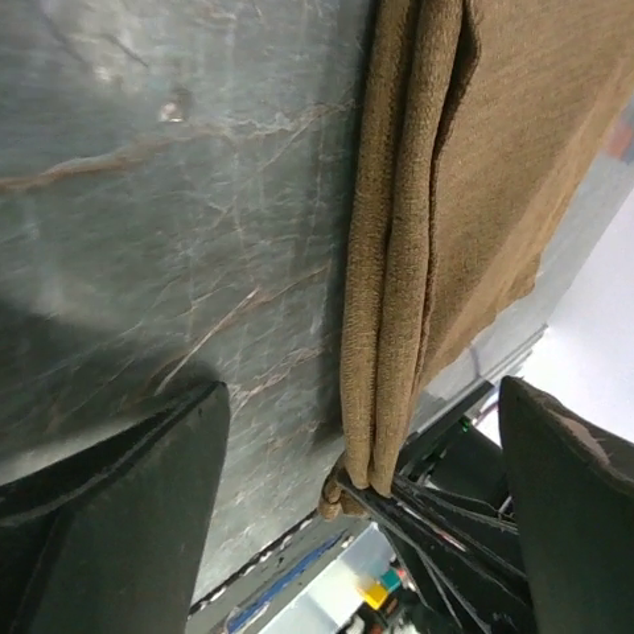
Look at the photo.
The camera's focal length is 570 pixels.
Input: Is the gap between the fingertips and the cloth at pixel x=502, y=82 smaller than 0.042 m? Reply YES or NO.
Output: NO
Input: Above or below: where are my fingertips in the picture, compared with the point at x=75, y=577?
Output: above
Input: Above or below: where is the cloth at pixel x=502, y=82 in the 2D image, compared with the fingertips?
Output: above
